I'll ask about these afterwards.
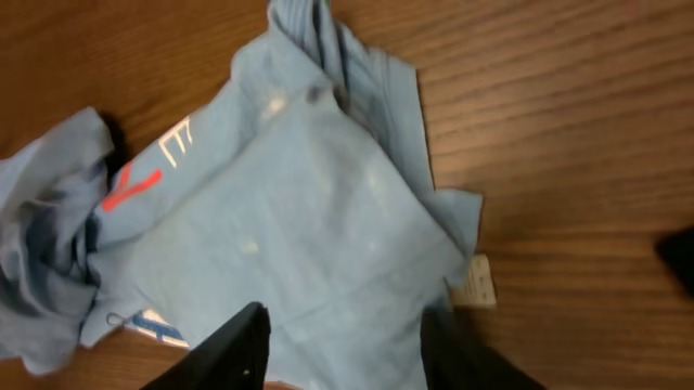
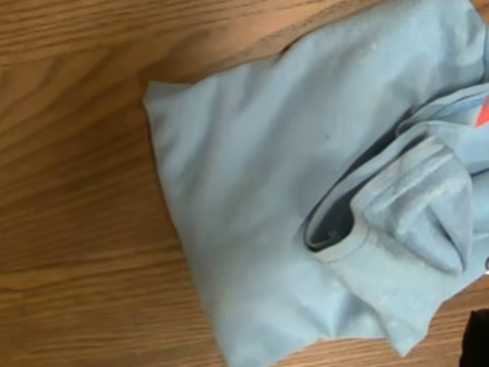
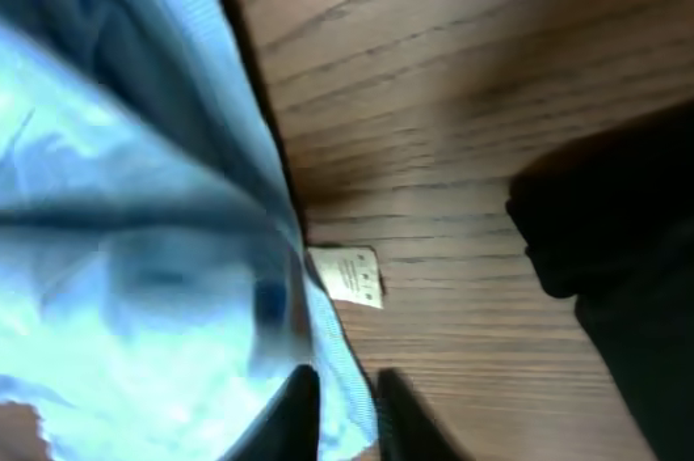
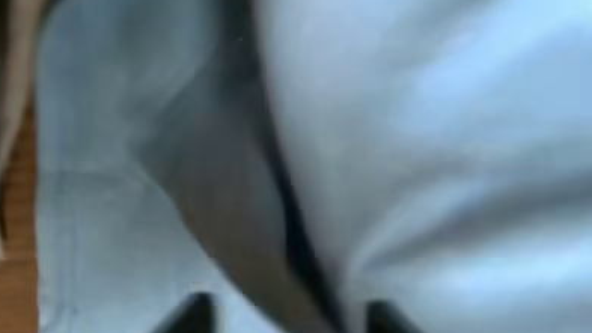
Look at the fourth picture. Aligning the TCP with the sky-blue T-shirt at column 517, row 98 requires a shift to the right.
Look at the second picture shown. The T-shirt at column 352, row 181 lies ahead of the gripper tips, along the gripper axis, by 173 mm.
